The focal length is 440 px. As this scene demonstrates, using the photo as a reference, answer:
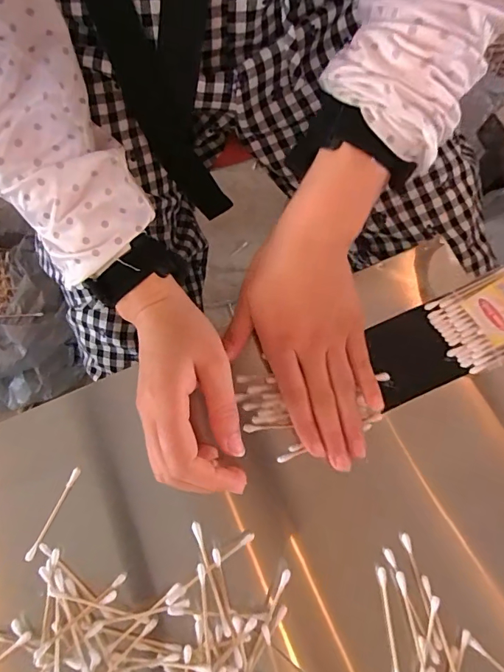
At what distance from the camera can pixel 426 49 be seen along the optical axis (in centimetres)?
25.8

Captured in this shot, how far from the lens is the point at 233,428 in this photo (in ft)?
0.926

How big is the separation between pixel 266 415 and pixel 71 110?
0.845ft

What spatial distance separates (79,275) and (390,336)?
0.236m

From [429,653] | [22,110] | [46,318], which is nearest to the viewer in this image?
[22,110]

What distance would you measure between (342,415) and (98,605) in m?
0.213

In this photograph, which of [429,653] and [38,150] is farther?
[429,653]

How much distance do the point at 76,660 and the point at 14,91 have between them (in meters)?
0.372

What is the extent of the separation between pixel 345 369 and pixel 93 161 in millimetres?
228

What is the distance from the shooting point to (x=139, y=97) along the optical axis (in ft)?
1.053

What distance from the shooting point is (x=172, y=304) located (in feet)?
0.996

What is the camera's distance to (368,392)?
1.076 feet

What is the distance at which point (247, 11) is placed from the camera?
0.982 ft

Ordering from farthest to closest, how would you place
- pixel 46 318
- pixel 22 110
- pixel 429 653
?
1. pixel 46 318
2. pixel 429 653
3. pixel 22 110

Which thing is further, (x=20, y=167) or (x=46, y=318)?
(x=46, y=318)

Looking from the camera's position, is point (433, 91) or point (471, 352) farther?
point (471, 352)

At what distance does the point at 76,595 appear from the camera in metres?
0.302

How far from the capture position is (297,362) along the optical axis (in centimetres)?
32.4

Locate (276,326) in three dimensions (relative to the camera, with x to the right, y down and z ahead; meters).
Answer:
(0.015, -0.008, 0.319)

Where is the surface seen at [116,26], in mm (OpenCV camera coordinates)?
(-95, -217, 292)

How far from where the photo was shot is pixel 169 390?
265 millimetres

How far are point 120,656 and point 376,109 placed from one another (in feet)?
1.267

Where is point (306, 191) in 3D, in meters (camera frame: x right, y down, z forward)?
(0.036, -0.101, 0.308)
